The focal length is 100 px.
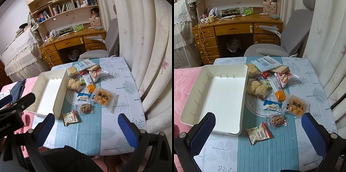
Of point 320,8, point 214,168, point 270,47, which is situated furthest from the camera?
point 270,47

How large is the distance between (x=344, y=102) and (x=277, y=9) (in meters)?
1.501

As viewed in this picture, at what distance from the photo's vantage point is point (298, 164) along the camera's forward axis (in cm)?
29.0

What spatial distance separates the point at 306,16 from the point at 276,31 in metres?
0.473

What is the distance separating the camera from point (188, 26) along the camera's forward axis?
102.0 centimetres

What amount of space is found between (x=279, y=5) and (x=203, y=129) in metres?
1.564

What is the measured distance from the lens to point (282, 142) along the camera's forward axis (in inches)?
13.78

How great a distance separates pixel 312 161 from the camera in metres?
0.290

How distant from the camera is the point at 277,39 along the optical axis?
1.230m

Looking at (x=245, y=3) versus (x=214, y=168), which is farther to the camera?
(x=245, y=3)

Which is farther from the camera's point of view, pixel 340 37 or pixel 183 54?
pixel 183 54

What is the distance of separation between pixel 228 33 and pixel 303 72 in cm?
102.9

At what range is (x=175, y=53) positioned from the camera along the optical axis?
1.120 metres

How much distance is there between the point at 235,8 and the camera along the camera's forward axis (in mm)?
1217

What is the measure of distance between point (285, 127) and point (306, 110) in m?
0.119

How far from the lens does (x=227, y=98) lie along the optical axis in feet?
1.526

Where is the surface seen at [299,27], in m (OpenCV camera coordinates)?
(0.321, -0.471, 0.689)

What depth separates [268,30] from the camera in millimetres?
1056

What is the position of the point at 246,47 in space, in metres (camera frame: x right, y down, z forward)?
(-0.238, -0.702, 1.775)

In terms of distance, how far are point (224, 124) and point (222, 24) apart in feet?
3.756

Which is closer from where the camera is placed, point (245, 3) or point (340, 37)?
point (340, 37)

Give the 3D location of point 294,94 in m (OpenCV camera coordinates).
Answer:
(0.171, 0.043, 0.493)

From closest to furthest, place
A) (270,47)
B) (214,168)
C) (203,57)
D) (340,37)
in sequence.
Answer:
(214,168), (340,37), (270,47), (203,57)
